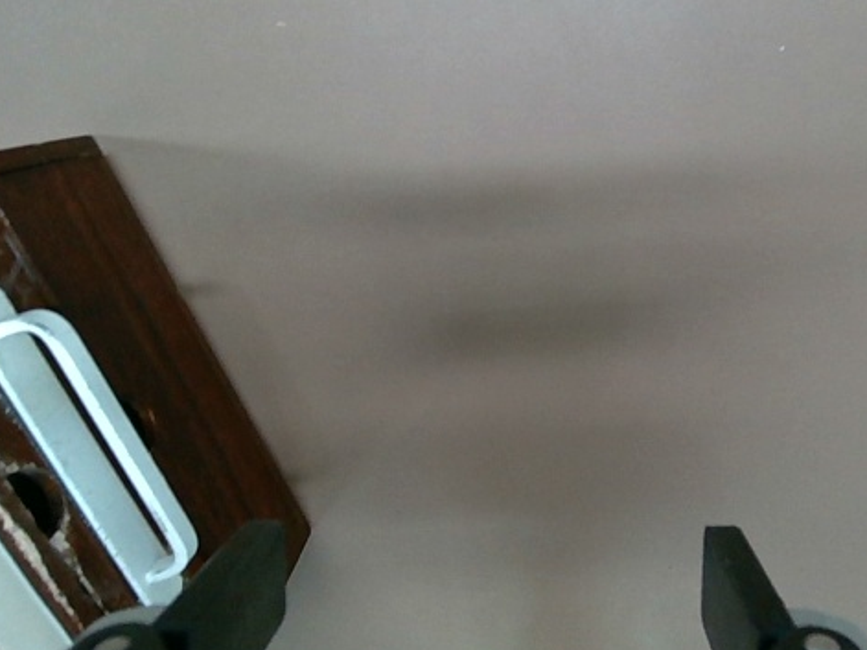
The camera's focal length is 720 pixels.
remaining gripper advance to the drawer at column 120, row 356:
283 mm
L/R of the drawer at column 120, row 356 w.r.t. gripper:
left
